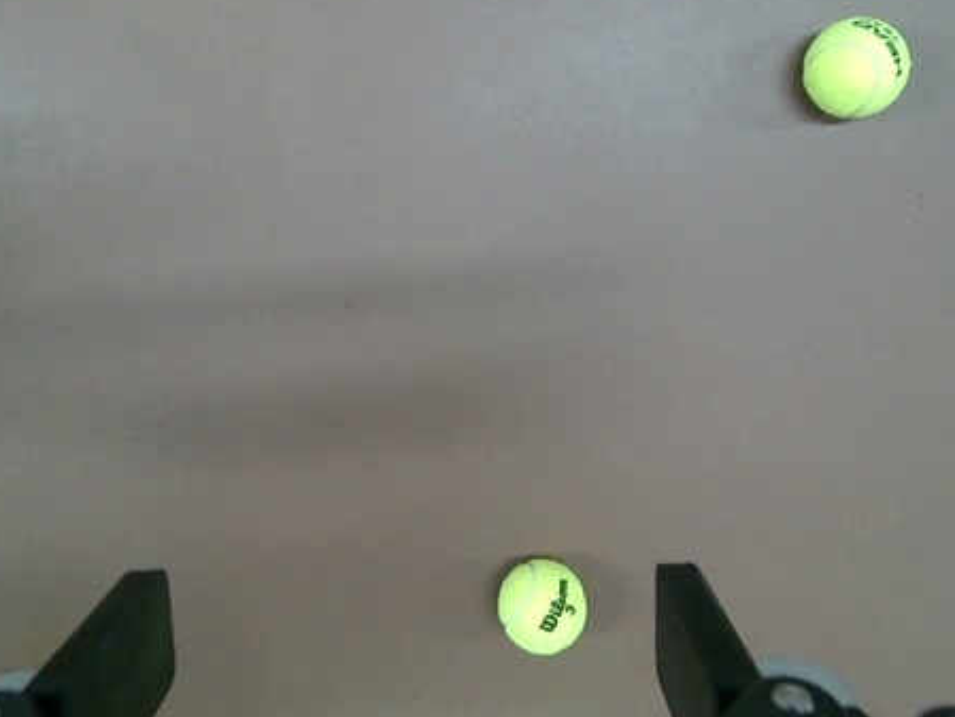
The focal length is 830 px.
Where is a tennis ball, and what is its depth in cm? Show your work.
Location: (858, 62)
Edges: (822, 32), (892, 103)
Size in pixels = √((892 − 822)² + (103 − 32)²) = 100 px
Actual size ≈ 6.6 cm
Distance from the camera = focal length × actual size ÷ size in pixels = 830 × 6.6 ÷ 100 = 54.8 cm
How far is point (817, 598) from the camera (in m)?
0.659
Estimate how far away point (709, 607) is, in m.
0.129
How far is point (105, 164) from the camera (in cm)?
64.3
